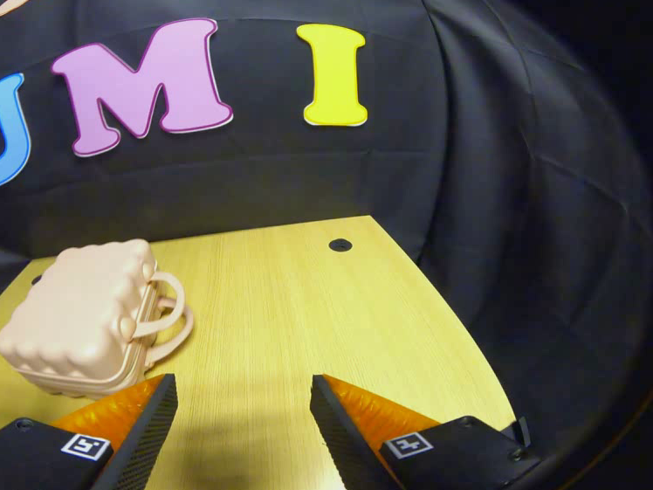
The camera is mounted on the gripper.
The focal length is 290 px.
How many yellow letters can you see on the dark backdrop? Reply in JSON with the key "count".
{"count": 1}
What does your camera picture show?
It shows a gripper above a wooden table with a small peach-colored case on it, in front of a black cloth decorated with big colorful letters.
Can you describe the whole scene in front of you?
My two gripper fingers, with orange parts and black-and-white markers, reach over a light wooden table. A closed, pale peach case with bumpy sides and loop handles sits on the left side of the table. Behind it hangs a dark cloth with large colorful letters on it, including a purple M and a yellow I.
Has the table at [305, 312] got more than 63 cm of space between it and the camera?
no
